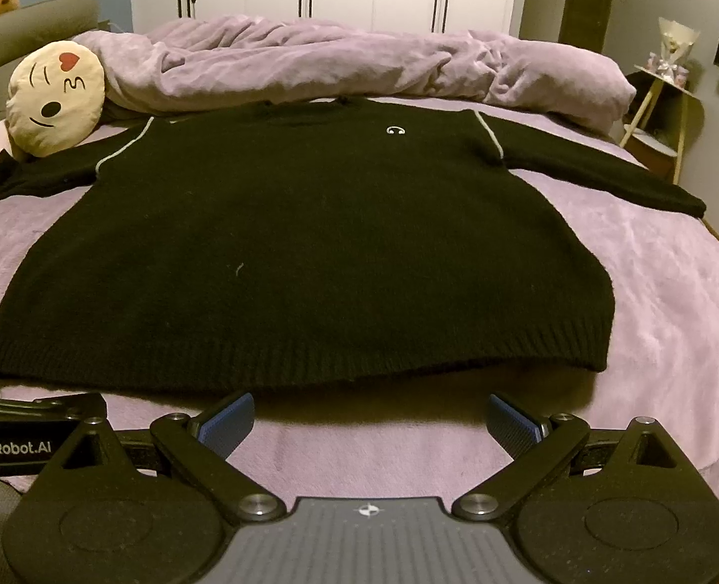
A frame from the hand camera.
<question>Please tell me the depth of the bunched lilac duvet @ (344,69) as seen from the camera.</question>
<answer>That's 65.6 cm.</answer>
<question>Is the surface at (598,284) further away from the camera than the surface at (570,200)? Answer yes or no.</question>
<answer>No</answer>
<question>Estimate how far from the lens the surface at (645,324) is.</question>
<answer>I'd say 25.8 cm.</answer>
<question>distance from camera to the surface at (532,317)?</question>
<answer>Roughly 24.2 cm from the viewpoint.</answer>
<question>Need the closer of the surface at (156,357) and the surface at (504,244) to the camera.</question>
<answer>The surface at (156,357) is closer to the camera.</answer>
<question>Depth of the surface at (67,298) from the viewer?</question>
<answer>Looks like 25.8 cm.</answer>
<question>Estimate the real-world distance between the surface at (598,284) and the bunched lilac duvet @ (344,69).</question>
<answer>Just about 64.1 cm.</answer>
